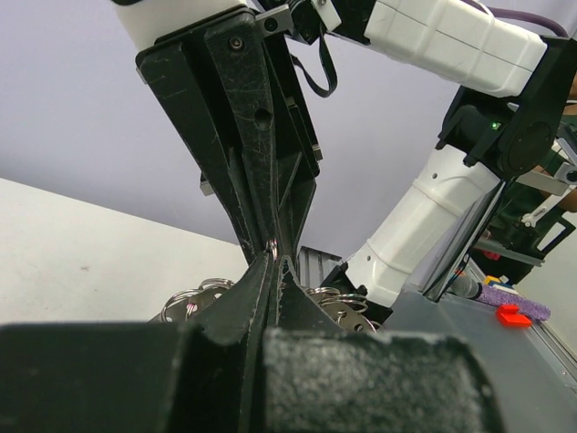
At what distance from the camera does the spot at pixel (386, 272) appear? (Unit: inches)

Around 16.3 inches

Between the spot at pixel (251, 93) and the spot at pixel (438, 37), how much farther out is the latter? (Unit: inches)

Around 4.8 inches

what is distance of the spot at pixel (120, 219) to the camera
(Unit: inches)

Around 26.3 inches

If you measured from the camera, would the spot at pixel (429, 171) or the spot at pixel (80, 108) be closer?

The spot at pixel (429, 171)

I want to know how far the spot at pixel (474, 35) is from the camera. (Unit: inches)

Around 11.5 inches

